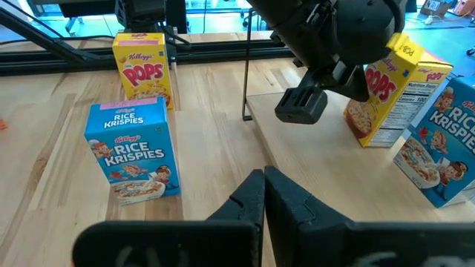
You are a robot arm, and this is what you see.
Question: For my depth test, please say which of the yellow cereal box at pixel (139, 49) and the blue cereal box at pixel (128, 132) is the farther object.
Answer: The yellow cereal box

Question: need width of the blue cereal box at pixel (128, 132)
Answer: Approximately 7.1 centimeters

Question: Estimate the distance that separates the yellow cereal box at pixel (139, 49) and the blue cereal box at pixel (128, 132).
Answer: Approximately 18.2 centimeters

